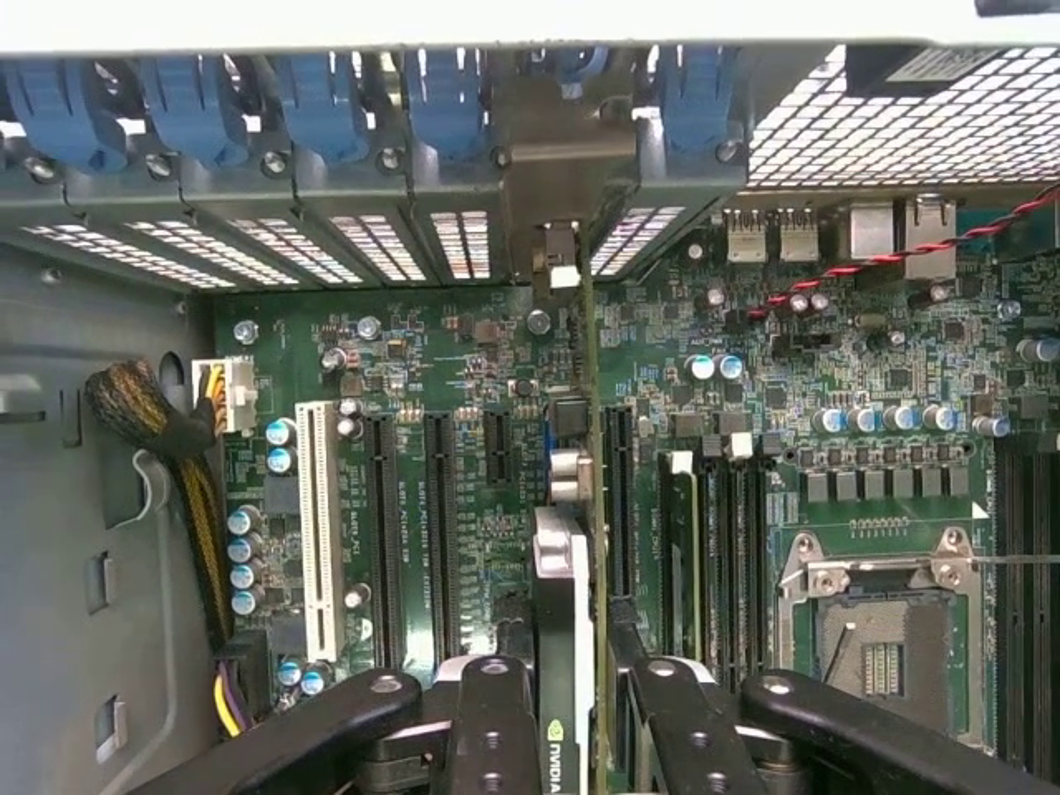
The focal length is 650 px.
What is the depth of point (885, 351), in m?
0.23
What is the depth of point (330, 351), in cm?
21.7
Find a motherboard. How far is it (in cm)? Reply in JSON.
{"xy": [822, 462], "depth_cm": 23.3}
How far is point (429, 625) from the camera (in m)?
0.23
